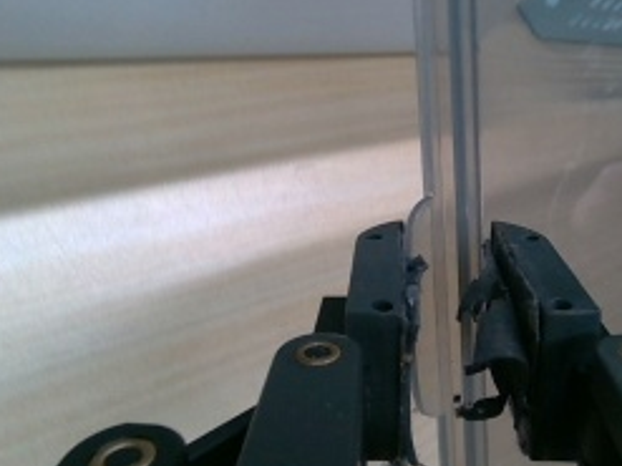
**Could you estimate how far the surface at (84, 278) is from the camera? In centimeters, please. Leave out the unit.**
14.8

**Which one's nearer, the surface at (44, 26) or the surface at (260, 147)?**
surface at (44, 26)

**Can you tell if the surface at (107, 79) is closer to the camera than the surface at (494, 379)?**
No

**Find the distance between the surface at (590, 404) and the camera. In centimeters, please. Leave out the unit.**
6.9

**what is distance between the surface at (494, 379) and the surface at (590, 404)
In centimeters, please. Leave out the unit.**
1.5

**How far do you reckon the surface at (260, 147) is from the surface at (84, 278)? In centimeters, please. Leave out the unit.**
7.0

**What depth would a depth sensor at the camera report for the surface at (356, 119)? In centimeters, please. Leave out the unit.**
21.7

